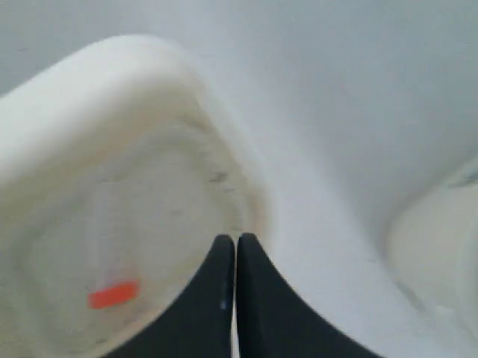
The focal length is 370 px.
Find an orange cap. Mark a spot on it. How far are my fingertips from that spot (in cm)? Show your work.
Where the fingertips would meet: at (236, 261), depth: about 12.0 cm
Orange cap: at (114, 294), depth: about 32.6 cm
Forward = object depth - fingertip depth = 32.6 - 12.0 = 20.6 cm
Right of the fingertips: about -10.8 cm
Down from the fingertips: about 8.4 cm
Total distance = sqrt(forward^2 + right^2 + down^2) = sqrt(20.6^2 + (-10.8)^2 + 8.4^2) = 24.7 cm
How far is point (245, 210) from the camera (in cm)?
33.0
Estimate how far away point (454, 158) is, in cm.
32.3
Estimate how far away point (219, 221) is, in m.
0.33
